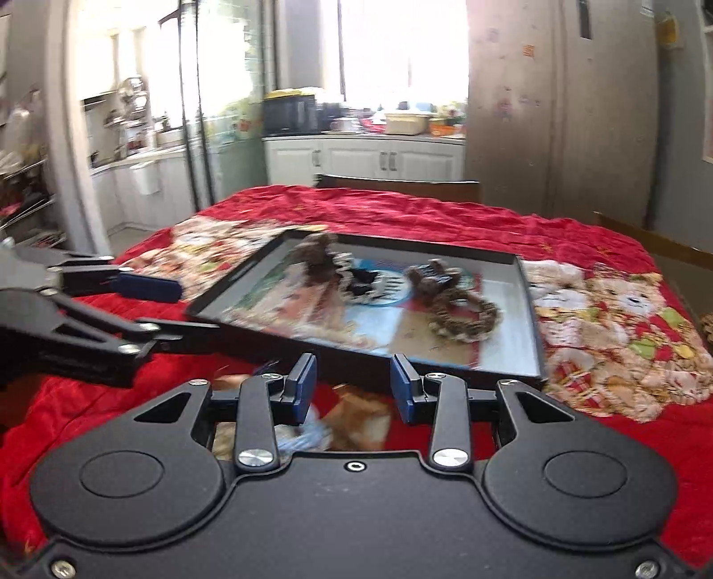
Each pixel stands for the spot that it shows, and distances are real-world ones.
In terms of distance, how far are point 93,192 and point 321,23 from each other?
75.41 inches

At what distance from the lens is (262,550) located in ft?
0.111

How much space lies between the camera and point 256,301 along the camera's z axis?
0.363 m

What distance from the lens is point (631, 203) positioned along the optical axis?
1047mm

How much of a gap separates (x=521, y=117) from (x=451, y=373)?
1.338m

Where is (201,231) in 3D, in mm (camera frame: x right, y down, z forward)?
(-294, -95, 585)

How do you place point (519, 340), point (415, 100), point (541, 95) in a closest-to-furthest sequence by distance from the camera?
point (519, 340)
point (541, 95)
point (415, 100)

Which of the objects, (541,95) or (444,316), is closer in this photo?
(444,316)

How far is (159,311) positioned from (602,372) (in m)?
0.487

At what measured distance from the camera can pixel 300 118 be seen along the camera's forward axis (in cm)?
194.7

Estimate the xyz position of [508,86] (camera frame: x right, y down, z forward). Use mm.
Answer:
(635, -805, 1094)

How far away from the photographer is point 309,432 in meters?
0.198

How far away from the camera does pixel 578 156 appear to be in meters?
1.091

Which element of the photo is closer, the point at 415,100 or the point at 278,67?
the point at 415,100

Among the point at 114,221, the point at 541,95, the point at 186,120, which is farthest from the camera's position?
the point at 114,221

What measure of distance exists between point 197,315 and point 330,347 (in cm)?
13.6

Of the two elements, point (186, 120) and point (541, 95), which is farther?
point (186, 120)

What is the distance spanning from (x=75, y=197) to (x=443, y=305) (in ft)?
5.150

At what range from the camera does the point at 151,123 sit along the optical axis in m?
3.043

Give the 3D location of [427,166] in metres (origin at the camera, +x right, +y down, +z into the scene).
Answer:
(0.406, -0.642, 1.758)

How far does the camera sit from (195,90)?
1.556 meters

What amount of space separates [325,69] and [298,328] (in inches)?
92.56

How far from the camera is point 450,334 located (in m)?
0.294
